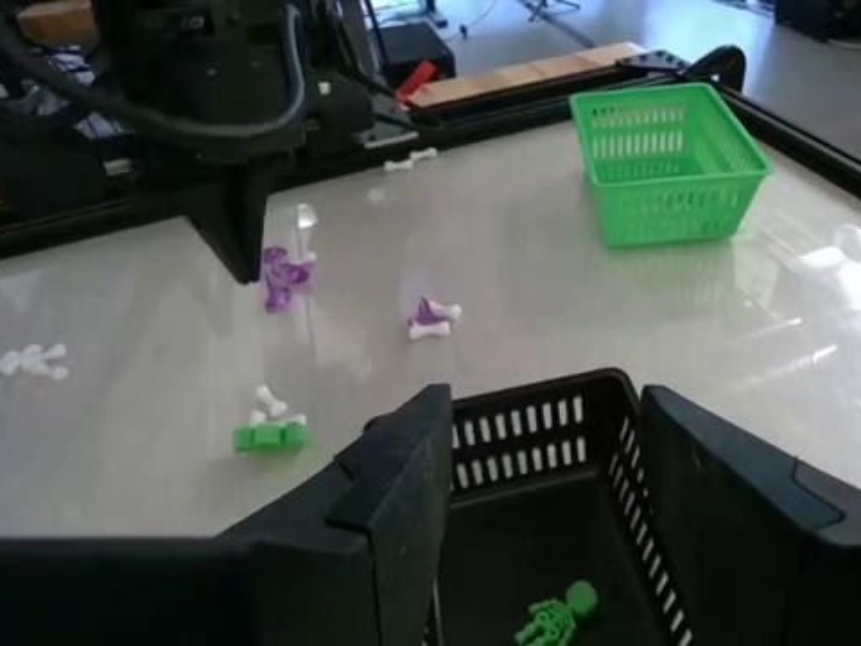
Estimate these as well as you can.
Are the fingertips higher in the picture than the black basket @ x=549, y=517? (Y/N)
Y
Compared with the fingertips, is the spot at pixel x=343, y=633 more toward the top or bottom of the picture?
bottom
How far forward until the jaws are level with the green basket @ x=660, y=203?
11.0 inches
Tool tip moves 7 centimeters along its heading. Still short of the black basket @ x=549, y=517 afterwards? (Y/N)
Y
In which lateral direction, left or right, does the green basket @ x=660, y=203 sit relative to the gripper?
right
